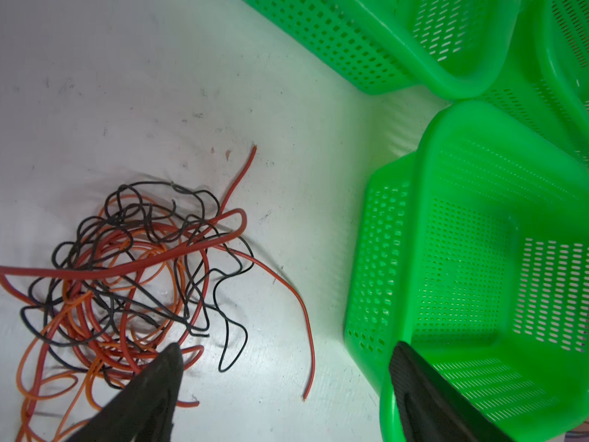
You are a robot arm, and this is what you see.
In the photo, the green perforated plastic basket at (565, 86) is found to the right of the gripper.
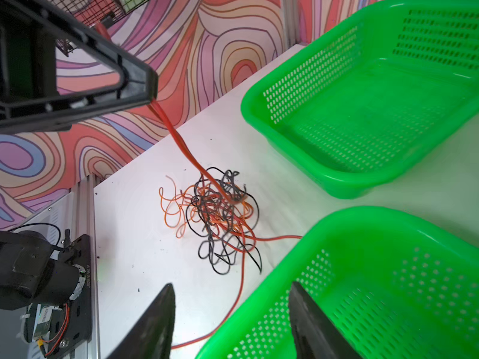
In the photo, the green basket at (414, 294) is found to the right of the gripper.
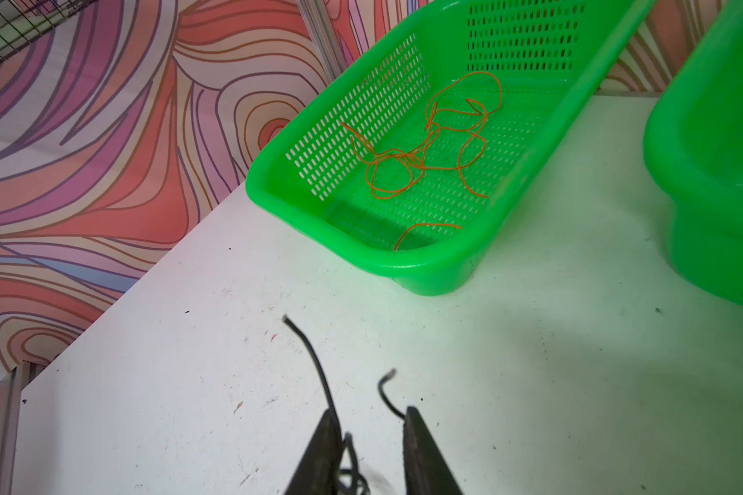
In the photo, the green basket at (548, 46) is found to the right of the gripper.
